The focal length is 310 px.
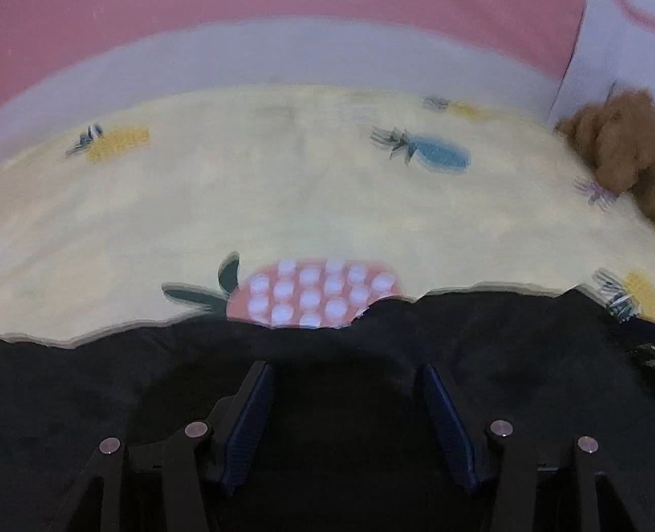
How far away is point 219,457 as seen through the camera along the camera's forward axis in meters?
0.065

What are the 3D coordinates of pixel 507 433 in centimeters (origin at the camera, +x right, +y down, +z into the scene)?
(4.8, 4.4, 6.5)

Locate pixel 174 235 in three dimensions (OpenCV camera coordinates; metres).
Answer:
(-0.147, -0.031, 0.274)

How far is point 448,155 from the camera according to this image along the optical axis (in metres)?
0.460

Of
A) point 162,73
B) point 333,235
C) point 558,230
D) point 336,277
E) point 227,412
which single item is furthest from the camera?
point 162,73

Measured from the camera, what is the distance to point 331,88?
56.0cm

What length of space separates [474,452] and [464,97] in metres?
0.801

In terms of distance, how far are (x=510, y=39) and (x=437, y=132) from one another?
1.339 ft

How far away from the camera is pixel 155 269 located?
0.244 m

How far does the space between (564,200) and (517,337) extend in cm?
44.4

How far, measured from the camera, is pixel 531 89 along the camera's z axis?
648mm

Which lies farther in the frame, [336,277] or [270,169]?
[270,169]

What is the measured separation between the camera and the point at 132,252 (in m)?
0.254

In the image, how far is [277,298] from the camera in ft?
0.781

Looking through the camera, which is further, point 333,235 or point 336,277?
point 333,235

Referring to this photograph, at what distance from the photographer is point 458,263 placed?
11.06 inches

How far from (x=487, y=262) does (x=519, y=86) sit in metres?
0.707

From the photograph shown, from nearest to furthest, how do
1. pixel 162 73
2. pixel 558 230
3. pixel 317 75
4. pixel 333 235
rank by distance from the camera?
1. pixel 333 235
2. pixel 558 230
3. pixel 162 73
4. pixel 317 75

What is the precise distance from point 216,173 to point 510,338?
0.346 m

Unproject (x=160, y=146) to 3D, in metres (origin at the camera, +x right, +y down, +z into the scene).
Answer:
(-0.246, -0.178, 0.390)

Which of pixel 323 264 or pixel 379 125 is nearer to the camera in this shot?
pixel 323 264

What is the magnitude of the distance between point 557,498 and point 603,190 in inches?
32.70

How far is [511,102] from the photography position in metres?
0.674
